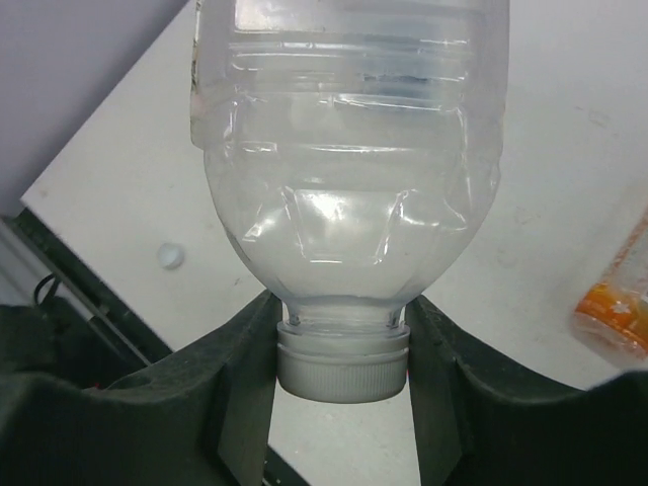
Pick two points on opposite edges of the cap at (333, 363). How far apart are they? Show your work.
Actual span ≈ 3.4 cm
Edges: (277, 362), (406, 365)
Span in pixels = √((406 - 277)² + (365 - 362)²) = 129 px
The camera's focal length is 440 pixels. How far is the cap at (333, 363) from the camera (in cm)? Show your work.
Distance from the camera = focal length · actual span / span in pixels = 440 · 3.4 / 129 = 11.6 cm
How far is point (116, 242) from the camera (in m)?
0.570
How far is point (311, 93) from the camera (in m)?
0.102
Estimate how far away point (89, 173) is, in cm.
61.4
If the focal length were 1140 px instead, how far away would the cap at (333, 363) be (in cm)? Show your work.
Distance from the camera = focal length · actual span / span in pixels = 1140 · 3.4 / 129 = 30.0 cm
